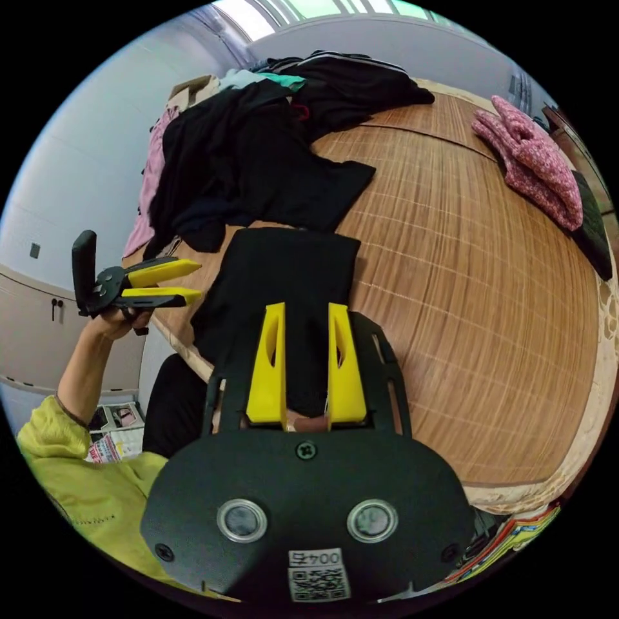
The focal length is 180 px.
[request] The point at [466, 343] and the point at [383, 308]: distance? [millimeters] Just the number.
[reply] 118
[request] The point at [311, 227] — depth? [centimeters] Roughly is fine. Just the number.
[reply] 26
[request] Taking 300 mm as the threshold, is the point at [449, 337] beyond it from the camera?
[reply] No.
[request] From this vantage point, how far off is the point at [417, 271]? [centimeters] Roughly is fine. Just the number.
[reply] 21
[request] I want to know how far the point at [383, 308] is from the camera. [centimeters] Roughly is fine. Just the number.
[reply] 21
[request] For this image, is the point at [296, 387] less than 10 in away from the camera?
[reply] Yes.
